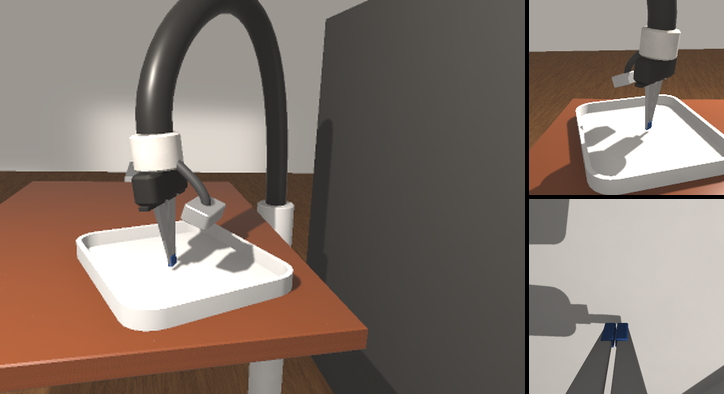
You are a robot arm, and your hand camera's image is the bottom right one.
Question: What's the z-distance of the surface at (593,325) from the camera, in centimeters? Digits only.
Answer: 10.5

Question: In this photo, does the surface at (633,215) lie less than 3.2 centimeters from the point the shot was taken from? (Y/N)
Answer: N

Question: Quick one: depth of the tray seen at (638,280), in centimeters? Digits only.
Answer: 9.0

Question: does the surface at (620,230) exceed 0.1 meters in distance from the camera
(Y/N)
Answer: N

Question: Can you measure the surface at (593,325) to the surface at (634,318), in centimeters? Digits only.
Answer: 3.3

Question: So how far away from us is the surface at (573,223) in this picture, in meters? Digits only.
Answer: 0.082

